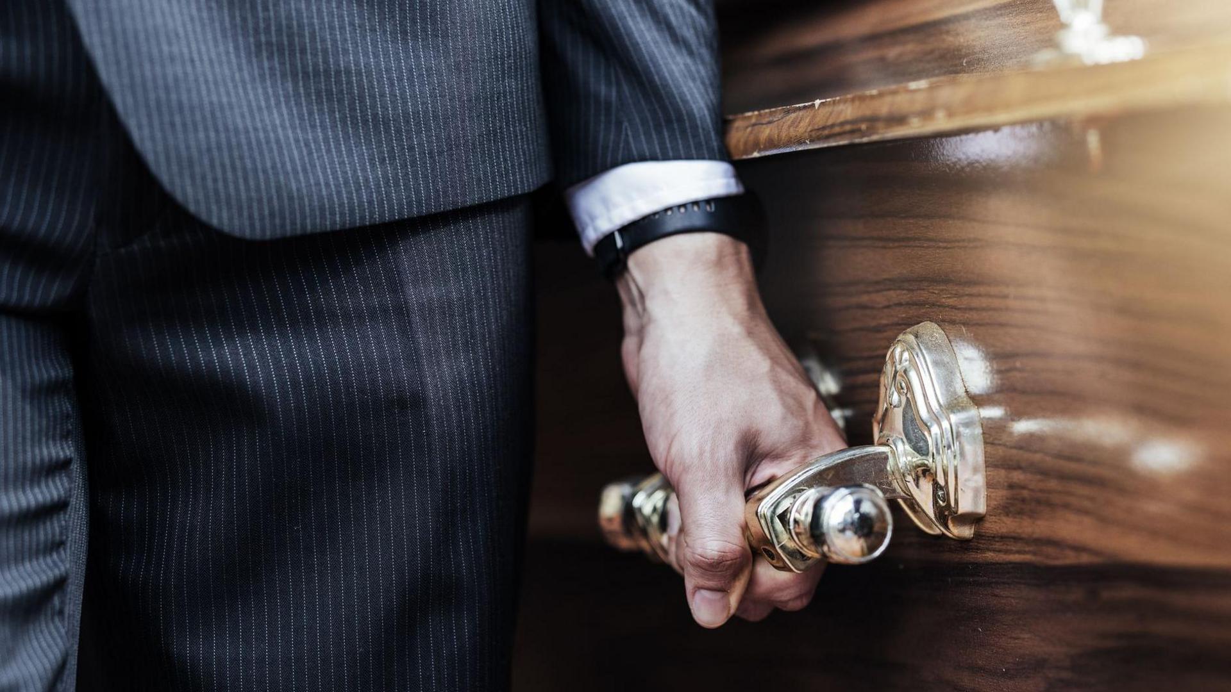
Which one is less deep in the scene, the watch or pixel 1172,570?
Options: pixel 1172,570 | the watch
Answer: pixel 1172,570
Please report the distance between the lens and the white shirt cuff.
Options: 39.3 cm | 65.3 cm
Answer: 65.3 cm
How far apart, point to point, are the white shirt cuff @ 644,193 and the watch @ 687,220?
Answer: 2.4 cm
